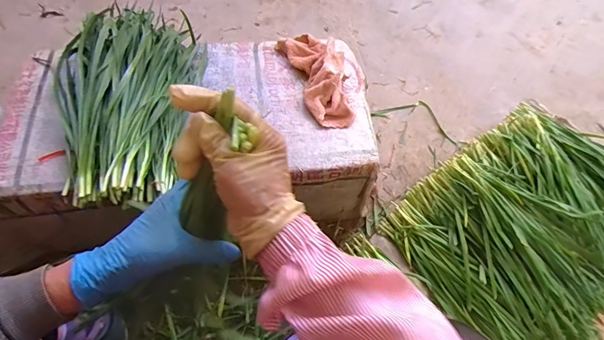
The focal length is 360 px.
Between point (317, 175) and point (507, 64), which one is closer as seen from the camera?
point (317, 175)

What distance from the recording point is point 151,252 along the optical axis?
31.7cm

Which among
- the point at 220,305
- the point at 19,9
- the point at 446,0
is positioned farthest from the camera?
the point at 446,0

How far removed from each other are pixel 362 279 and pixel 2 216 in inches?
23.72

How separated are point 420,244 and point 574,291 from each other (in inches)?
12.71

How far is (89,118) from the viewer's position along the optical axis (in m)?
0.56

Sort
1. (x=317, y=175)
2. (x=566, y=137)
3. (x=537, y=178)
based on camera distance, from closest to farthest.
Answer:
(x=317, y=175) → (x=537, y=178) → (x=566, y=137)

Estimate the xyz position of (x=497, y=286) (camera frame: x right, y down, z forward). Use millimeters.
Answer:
(405, 241, 744)

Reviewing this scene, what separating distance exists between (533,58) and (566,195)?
0.59m

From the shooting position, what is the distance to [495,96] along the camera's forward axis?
1.08 m

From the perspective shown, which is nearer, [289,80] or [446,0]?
[289,80]

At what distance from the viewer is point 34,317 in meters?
0.30

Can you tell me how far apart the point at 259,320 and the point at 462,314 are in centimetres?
60.9

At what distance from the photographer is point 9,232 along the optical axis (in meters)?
0.59

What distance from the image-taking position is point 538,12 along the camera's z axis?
130.2cm

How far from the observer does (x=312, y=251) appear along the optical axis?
0.26 m

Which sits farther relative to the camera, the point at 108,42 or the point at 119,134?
the point at 108,42

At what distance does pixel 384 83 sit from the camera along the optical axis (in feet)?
3.54

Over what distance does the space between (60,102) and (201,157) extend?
1.524 feet

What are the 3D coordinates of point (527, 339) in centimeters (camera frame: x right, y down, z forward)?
(45.7, 34.4, 72.9)

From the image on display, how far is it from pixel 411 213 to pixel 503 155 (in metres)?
0.26

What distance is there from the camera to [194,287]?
0.71 metres

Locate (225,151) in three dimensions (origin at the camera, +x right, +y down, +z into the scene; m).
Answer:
(-0.058, -0.014, 0.271)
